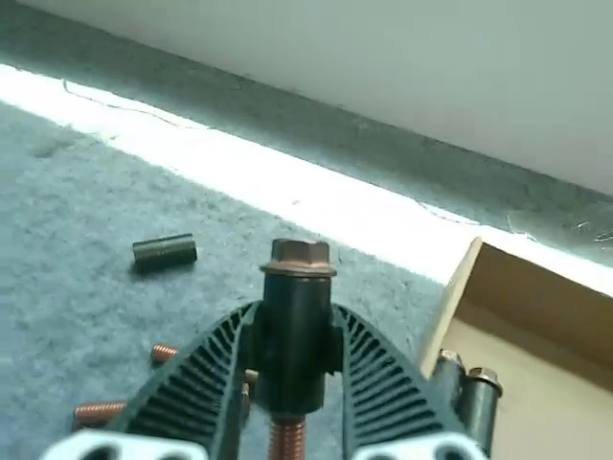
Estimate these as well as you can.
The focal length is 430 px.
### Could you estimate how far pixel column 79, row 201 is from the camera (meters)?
Close to 0.288 m.

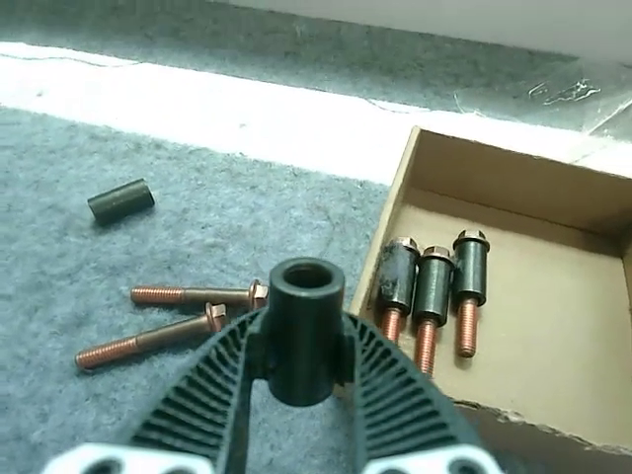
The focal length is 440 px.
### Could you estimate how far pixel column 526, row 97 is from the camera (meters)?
Close to 0.371 m.

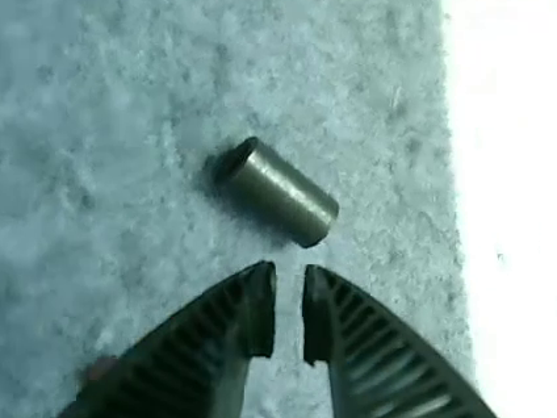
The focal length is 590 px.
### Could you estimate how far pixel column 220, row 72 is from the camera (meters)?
Close to 0.173 m.

